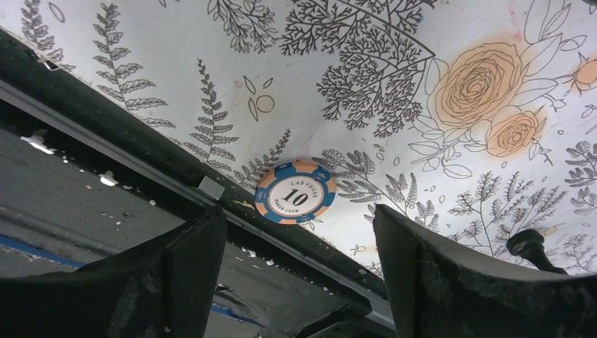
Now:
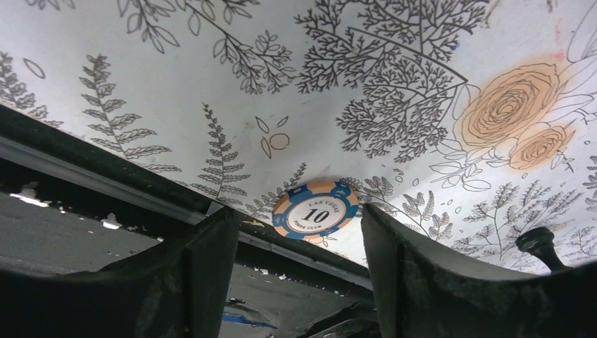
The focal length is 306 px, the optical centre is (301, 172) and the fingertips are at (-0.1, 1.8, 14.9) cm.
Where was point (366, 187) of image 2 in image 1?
[349, 162]
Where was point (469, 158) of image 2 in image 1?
[447, 138]
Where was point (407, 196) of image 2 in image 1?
[389, 177]
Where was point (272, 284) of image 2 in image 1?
[259, 270]
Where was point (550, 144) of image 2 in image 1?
[524, 130]
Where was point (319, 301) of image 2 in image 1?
[308, 298]
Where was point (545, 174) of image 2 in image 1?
[525, 165]
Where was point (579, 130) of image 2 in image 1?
[550, 117]
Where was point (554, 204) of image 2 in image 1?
[539, 202]
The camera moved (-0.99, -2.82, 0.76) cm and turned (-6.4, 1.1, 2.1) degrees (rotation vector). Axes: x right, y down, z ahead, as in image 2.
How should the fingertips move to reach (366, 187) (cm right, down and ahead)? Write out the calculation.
In image 1: (349, 162)
Lens distortion: small
With the camera's turn undone = (349, 162) rotated by (6.4, -1.1, -2.1) degrees = (342, 126)
Parallax in y = 126 - 187 = -61 px
Pixels from centre = 126 - 172 = -46 px
Depth = (focal length × move down - pixels from centre × move ahead) / parallax = (306 × (-2.82) - (-46) × 0.76) / (-61) = (-862.92 - (-34.96)) / (-61) = -827.96 / (-61) = 13.6 cm
Right of the camera = (x - centre x) × depth / focal length = (366 - 301) × 13.6 / 306 = 2.9 cm
Down from the camera = (y - centre y) × depth / focal length = (187 - 172) × 13.6 / 306 = 0.7 cm
From the fingertips = (right, down, depth) - fingertips = (2.9, 0.7, 13.6) - (-0.1, 1.8, 14.9) = (3.0, -1.1, -1.3) cm
Is that point where the fingertips would close? maybe
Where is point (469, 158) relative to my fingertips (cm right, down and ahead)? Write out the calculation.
In image 1: (447, 138)
Lens distortion: small
With the camera's turn undone = (447, 138) rotated by (6.4, -1.1, -2.1) degrees = (441, 98)
Parallax in y = 98 - 158 = -60 px
Pixels from centre = 98 - 172 = -74 px
Depth = (focal length × move down - pixels from centre × move ahead) / parallax = (306 × (-2.82) - (-74) × 0.76) / (-60) = (-862.92 - (-56.24)) / (-60) = -806.68 / (-60) = 13.4 cm
Right of the camera = (x - centre x) × depth / focal length = (469 - 301) × 13.4 / 306 = 7.4 cm
Down from the camera = (y - centre y) × depth / focal length = (158 - 172) × 13.4 / 306 = -0.6 cm
From the fingertips = (right, down, depth) - fingertips = (7.4, -0.6, 13.4) - (-0.1, 1.8, 14.9) = (7.5, -2.4, -1.5) cm
Is that point where the fingertips would close? no
